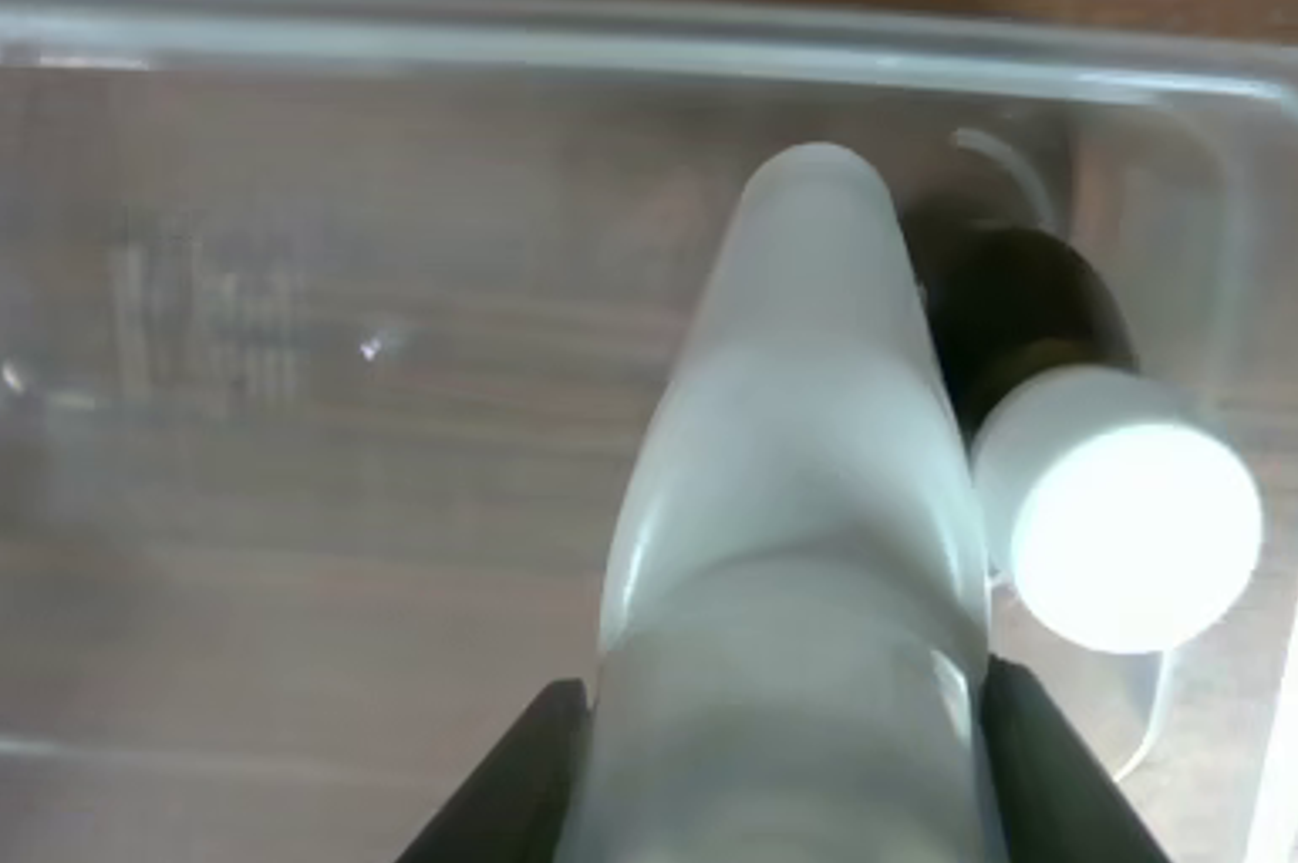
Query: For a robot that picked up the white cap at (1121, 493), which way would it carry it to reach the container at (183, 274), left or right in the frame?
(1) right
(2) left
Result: 2
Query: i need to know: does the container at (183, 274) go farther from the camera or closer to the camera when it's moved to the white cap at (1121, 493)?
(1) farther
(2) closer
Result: 2
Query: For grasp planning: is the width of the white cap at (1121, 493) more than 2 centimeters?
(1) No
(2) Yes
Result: 2
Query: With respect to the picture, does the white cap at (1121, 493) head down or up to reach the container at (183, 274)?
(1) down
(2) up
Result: 2
